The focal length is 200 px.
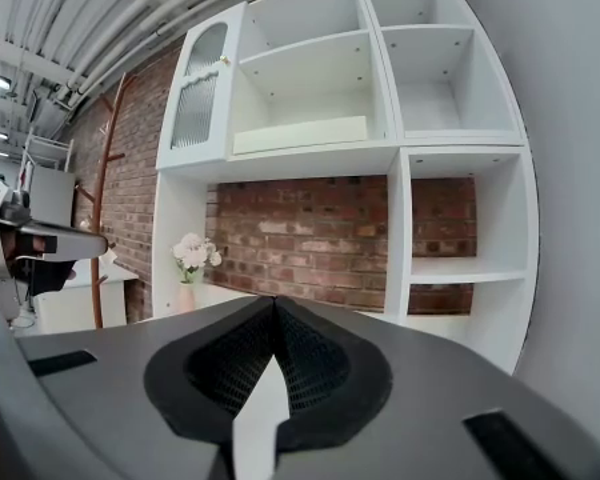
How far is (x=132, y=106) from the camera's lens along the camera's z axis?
106.8cm

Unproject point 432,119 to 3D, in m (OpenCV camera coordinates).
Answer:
(0.439, -0.360, 0.522)

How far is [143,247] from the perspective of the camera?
103.4 centimetres

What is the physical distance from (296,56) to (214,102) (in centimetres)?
27.5

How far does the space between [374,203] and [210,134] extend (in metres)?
0.559

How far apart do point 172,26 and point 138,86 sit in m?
0.609

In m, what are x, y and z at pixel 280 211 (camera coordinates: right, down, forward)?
(-0.073, -0.108, 0.761)

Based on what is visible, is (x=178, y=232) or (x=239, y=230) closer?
(x=178, y=232)

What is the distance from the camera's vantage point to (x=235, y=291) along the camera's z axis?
778 millimetres

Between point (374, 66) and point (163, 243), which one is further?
point (163, 243)

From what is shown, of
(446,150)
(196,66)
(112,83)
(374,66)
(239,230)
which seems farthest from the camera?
(112,83)

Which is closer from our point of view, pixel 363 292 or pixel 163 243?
pixel 163 243

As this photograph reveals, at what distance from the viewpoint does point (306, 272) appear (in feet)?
2.470

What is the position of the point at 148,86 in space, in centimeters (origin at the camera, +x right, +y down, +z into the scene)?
(-116.6, -115.5, 100.7)

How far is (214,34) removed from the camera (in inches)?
17.63

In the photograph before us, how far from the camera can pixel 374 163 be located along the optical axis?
1.565ft

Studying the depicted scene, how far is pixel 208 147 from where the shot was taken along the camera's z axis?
463 mm

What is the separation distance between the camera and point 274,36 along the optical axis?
0.567m

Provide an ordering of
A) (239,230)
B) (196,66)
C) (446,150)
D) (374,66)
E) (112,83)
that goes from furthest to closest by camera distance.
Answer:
1. (112,83)
2. (239,230)
3. (196,66)
4. (374,66)
5. (446,150)

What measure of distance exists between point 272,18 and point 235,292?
1.085 meters

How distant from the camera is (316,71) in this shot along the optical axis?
48.9 cm

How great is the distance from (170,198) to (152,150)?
744mm

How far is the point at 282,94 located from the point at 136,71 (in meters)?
1.805
